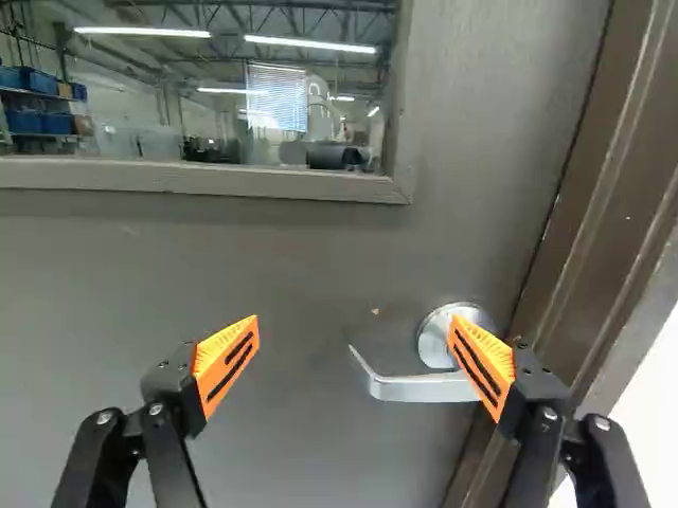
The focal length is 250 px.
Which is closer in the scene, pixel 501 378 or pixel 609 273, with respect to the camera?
pixel 501 378

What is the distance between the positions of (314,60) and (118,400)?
1.230ft

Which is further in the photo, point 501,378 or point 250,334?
point 250,334

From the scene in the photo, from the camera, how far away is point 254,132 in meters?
0.188

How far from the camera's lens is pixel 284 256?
22.1 cm

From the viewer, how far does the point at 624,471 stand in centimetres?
8.1

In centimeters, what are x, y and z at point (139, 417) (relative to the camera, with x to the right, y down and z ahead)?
(-8.6, 6.3, 10.2)

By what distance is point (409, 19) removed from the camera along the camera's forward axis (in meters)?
0.154

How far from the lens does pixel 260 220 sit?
0.685 feet

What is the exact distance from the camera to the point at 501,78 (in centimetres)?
18.4

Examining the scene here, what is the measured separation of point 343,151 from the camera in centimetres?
19.7

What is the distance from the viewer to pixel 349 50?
172mm

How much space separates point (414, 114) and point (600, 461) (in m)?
0.204

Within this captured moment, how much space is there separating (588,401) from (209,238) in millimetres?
341

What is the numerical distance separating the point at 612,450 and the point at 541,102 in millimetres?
226

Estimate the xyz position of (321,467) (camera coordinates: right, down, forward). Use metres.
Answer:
(-0.035, 0.268, 0.329)

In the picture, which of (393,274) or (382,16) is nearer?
(382,16)

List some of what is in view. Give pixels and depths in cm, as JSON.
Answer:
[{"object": "handle", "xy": [418, 391], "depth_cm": 20.2}]
